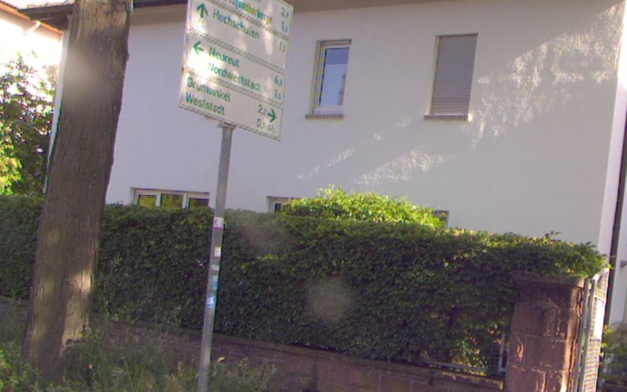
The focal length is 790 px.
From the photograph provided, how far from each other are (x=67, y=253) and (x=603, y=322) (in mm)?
5277

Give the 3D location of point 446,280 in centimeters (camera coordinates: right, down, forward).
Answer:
(142, 86, 832)

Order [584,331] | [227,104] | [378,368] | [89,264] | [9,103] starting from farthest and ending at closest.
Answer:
[9,103] > [378,368] > [584,331] > [89,264] > [227,104]

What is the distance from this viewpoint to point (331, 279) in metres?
9.18

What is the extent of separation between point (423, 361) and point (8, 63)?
18152 millimetres

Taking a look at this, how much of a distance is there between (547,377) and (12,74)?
1884 cm

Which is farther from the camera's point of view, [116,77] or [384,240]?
[384,240]

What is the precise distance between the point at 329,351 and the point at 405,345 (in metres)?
1.28

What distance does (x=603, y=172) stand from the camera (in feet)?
41.1

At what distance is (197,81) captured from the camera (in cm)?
565

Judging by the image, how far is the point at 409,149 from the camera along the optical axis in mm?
14791

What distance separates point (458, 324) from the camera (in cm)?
881

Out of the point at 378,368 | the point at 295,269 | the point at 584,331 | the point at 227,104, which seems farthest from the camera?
the point at 295,269

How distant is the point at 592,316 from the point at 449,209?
647 centimetres

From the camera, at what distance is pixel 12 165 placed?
1990 cm

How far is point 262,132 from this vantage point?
6.15 m

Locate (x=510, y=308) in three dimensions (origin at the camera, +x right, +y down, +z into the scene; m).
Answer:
(2.03, 1.10, 7.91)

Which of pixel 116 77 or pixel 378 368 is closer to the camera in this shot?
pixel 116 77

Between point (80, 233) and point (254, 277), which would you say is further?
point (254, 277)

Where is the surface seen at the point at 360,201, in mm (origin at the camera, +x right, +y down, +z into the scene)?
(790, 84, 13012)

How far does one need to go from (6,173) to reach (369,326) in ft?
46.1

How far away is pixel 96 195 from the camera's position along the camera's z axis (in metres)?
6.90

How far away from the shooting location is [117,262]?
11279 mm
